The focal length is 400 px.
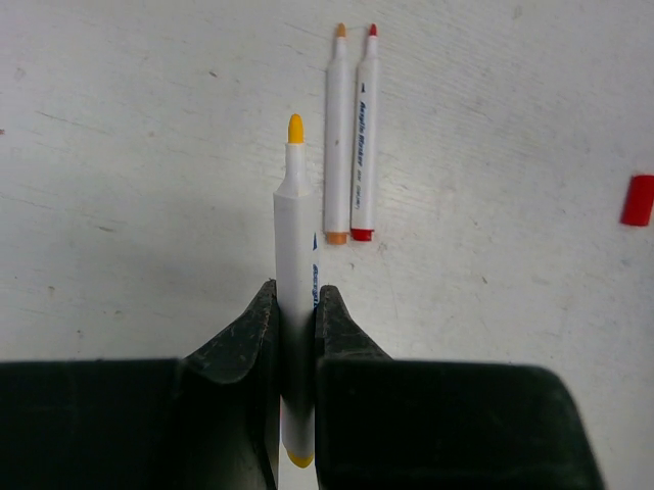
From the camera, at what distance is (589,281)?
0.25 meters

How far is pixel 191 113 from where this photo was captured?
20.2 cm

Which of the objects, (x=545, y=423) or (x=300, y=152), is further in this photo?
(x=300, y=152)

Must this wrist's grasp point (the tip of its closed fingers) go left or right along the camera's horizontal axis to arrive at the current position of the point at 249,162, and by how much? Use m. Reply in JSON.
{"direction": "left", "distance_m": 0.031}

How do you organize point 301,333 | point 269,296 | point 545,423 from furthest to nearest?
point 269,296 → point 301,333 → point 545,423

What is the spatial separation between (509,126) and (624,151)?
0.08 meters

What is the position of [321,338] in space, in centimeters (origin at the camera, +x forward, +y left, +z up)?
(9.3, 0.0, -2.1)

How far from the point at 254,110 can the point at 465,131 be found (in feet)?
0.38

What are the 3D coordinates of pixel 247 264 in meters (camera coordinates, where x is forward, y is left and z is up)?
(0.214, 0.038, -0.009)

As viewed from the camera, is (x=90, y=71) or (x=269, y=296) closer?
(x=269, y=296)

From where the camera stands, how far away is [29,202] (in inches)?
7.66

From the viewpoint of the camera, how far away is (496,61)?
22.2 centimetres

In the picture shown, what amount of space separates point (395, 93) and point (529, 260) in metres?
0.13

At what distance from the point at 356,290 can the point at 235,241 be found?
7.1cm

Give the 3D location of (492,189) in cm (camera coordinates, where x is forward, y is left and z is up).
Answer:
(23.0, -9.9, 3.4)

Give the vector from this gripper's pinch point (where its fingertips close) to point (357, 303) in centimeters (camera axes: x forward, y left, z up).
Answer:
(7.6, -2.6, -1.4)

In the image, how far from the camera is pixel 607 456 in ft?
0.86

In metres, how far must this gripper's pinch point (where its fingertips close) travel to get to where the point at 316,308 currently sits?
0.03

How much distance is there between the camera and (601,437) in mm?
260

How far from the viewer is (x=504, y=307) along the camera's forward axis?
23.9cm

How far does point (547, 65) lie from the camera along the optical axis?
0.23 meters

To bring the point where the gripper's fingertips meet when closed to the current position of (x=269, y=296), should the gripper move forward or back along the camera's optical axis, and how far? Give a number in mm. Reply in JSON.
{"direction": "back", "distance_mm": 20}

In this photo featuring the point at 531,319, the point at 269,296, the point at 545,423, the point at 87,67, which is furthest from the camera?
the point at 531,319

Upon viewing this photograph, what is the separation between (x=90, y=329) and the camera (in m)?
0.20

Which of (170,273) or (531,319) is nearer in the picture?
(170,273)

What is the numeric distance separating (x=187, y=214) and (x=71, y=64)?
0.293 feet

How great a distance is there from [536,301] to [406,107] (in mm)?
141
